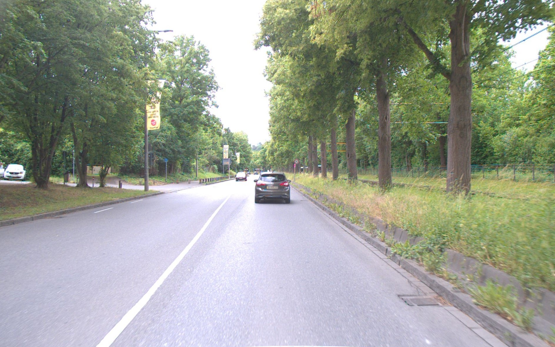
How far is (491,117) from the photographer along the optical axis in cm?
4277

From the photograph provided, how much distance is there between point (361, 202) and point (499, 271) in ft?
27.0

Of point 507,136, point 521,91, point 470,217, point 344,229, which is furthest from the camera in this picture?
point 521,91

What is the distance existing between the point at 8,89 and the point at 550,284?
56.0 feet

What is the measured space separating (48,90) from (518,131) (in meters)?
34.2

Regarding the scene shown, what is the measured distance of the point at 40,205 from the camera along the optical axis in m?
20.7

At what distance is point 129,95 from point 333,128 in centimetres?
1586

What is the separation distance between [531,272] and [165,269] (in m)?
5.14

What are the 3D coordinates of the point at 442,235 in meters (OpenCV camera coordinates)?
(2.67, 0.96, 7.65)

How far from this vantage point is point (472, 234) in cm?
684

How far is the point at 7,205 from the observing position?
1935 cm

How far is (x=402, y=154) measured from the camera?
69.4 meters

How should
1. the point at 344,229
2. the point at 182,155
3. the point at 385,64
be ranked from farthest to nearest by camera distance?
the point at 182,155
the point at 385,64
the point at 344,229

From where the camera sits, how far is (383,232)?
1054 centimetres

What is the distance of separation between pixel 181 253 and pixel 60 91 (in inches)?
696

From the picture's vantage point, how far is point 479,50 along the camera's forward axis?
9.70 meters

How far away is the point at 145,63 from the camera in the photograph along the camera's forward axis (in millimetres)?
29784

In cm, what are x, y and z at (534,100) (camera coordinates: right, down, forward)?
(1941, -526, 3558)

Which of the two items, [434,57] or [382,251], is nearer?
[382,251]

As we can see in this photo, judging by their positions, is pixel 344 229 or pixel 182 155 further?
pixel 182 155

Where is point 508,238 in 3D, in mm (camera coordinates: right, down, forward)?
(2747, 737, 5615)

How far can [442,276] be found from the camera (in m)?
6.46

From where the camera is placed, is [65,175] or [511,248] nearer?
[511,248]
